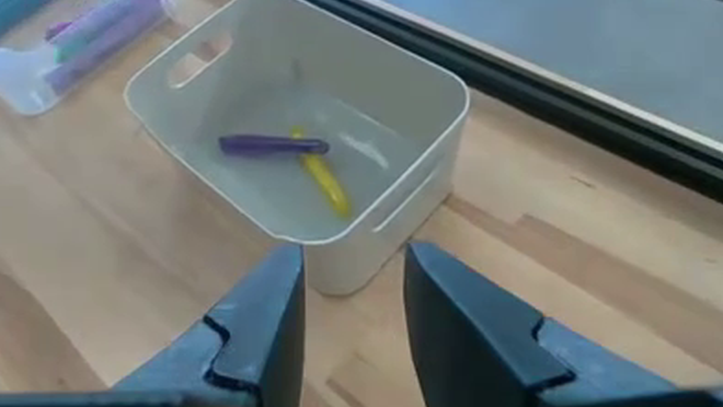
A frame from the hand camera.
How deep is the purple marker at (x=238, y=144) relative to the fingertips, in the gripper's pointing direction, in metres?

approx. 0.319 metres

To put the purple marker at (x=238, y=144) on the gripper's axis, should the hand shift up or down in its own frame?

down

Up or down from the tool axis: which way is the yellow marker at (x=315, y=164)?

down

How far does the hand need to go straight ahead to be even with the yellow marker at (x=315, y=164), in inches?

approx. 11.5 inches

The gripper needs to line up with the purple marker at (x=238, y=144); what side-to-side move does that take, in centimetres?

left: 6.0 centimetres

